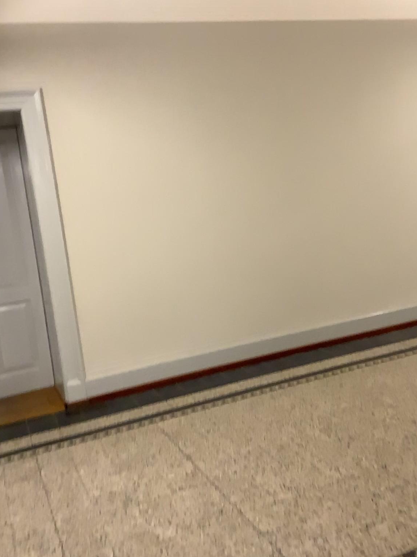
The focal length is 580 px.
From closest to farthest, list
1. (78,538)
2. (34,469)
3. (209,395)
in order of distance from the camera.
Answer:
(78,538) < (34,469) < (209,395)

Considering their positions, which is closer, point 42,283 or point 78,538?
point 78,538

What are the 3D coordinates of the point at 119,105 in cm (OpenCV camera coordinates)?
(-73, -140, 469)

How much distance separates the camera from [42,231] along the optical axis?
4.51 metres

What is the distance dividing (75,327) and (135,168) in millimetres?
1368

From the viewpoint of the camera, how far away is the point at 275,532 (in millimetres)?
2597

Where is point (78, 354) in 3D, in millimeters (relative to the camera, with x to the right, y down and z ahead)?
(-1033, 602, 4672)

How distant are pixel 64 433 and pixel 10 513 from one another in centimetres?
106

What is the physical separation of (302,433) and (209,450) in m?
0.57

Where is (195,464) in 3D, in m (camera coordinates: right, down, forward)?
(-0.07, 1.05, 3.39)

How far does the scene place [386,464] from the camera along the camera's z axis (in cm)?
309

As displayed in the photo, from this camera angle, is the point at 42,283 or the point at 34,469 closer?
the point at 34,469

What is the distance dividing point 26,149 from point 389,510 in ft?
11.4

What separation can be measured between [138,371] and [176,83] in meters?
2.42

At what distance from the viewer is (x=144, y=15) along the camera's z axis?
15.4ft

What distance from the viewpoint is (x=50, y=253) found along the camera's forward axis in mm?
4529

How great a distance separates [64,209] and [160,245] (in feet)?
2.73

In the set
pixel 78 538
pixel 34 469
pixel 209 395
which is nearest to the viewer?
pixel 78 538

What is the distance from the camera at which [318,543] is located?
2.48m

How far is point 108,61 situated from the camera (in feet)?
15.2

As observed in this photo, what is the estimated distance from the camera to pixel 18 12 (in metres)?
4.36

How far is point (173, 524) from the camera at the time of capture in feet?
9.08
